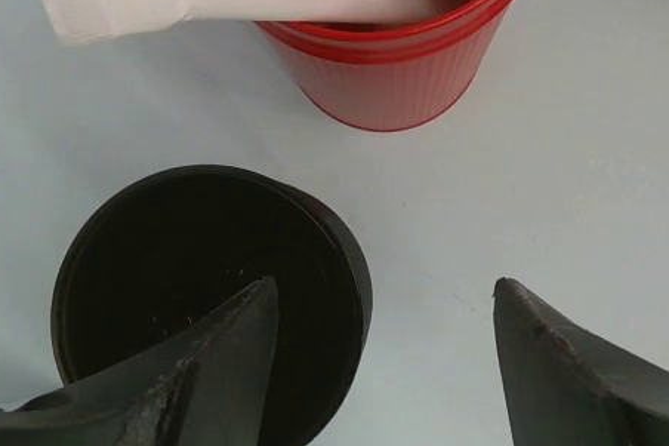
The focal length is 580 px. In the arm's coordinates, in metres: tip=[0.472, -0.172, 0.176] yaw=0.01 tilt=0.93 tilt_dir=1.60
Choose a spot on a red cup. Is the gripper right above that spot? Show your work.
Red cup: pixel (400, 60)
Going straight down, the gripper lands at: (394, 273)
Gap right in the picture ≈ 0.006 m
Gap up in the picture ≈ 0.068 m
Picture right, in the arm's axes = (cos(yaw), sin(yaw)) = (cos(0.01), sin(0.01)) = (1.000, 0.010)
Picture up, in the arm's axes = (-sin(yaw), cos(yaw)) = (-0.010, 1.000)
Move = gap right × picture right + gap up × picture up = 0.006 × (1.000, 0.010) + 0.068 × (-0.010, 1.000) = (0.005, 0.068) m
New position = tip + move = (0.472, -0.172) + (0.005, 0.068) = (0.477, -0.104) m
Distance to move = √(0.005² + 0.068²) = 0.068 m
Lined up (within 0.02 m)? 0.068 ≥ 0.02, so no
